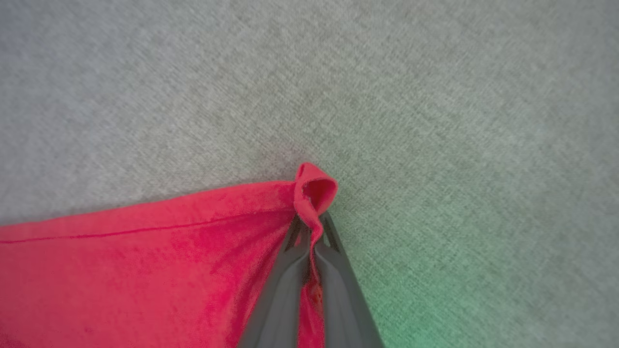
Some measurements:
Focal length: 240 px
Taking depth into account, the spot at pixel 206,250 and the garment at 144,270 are 0.029 m apart.
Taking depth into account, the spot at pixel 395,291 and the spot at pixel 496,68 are 0.092 m apart.
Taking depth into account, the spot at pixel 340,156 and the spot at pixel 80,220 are 0.116 m apart.
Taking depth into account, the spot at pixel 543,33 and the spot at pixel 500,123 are 0.041 m apart.
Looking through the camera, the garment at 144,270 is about 0.098 m away.
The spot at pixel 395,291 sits 0.091 m from the camera.
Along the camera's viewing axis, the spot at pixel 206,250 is 0.096 m out.
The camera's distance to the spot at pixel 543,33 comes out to 0.086 m.
